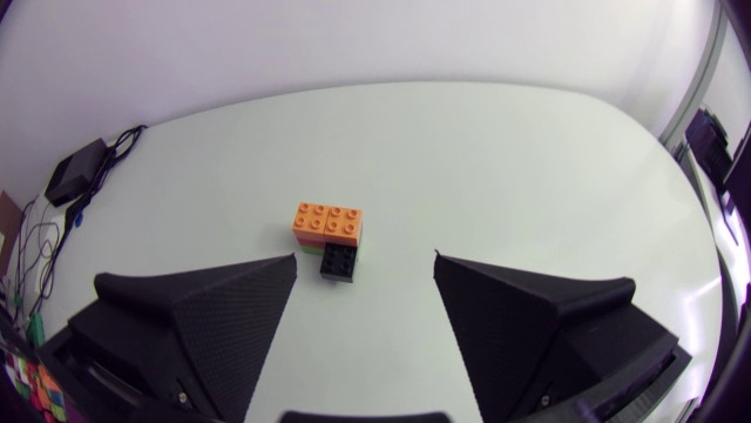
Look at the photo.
Operator: What gripper opening do I need for the orange brick @ (x=345, y=217)?
A. 3.2 cm
B. 5.6 cm
Robot: A
Operator: Say the depth of the orange brick @ (x=345, y=217).
A. 88.0 cm
B. 47.2 cm
C. 25.3 cm
Robot: C
